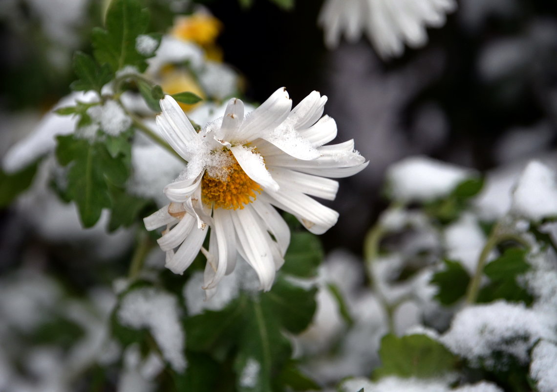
Give me the depth of the white petal @ [254, 246]. [mm]
approximately 184 mm
What distance separates the green stem @ [484, 257] from the camera in mm?
approximately 228 mm
Is it the surface at [259, 223] or the surface at [305, 298] that's farther from the camera?
the surface at [305, 298]
The white petal @ [254, 246] is how far from the green stem @ [484, 257] in mm?
approximately 80 mm
Find the depth of the surface at [101, 193]. [mm]
approximately 201 mm
quick q: the surface at [85, 114] under 90 mm from the cam? (Y/N)
N
If I drew a straight line from the surface at [85, 114] to the surface at [101, 193], how long would it be in mm?
approximately 22 mm
Straight-line distance, the surface at [259, 223] to the surface at [305, 298] in mm?
approximately 44 mm
